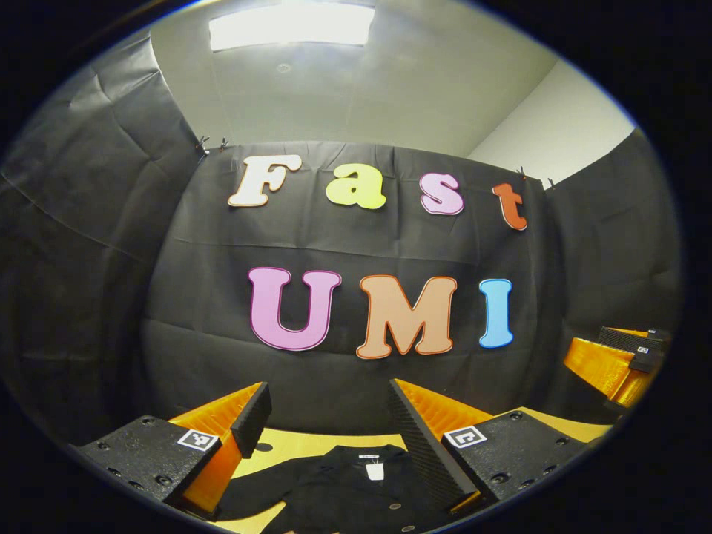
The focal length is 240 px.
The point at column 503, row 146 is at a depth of 60 inches.
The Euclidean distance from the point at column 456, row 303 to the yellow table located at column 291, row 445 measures 28 inches.
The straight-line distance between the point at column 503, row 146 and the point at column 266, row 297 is 88 inches.
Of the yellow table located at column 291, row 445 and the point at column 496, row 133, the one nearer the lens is the yellow table located at column 291, row 445.
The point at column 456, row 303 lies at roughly 29 inches from the camera.
